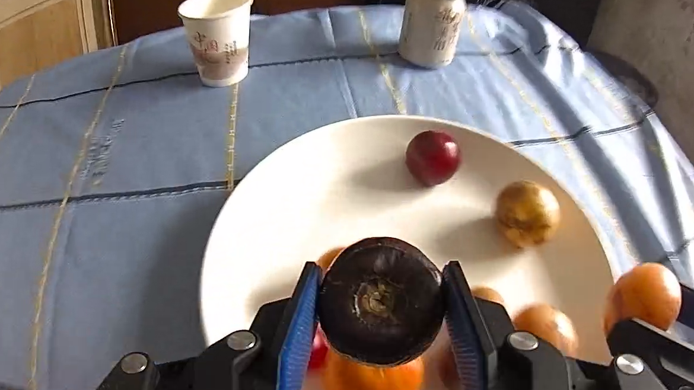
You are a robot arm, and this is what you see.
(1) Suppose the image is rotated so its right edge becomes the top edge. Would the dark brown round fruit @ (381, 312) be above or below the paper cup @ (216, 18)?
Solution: Above.
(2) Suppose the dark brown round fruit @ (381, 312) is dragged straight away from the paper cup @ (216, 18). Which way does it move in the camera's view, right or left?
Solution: Right.
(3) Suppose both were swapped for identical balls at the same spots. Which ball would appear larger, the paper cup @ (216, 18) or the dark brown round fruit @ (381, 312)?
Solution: The dark brown round fruit.
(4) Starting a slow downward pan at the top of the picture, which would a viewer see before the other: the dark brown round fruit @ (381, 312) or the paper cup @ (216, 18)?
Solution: The paper cup.
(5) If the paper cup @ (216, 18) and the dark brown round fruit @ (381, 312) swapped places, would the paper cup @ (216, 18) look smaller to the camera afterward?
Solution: No.
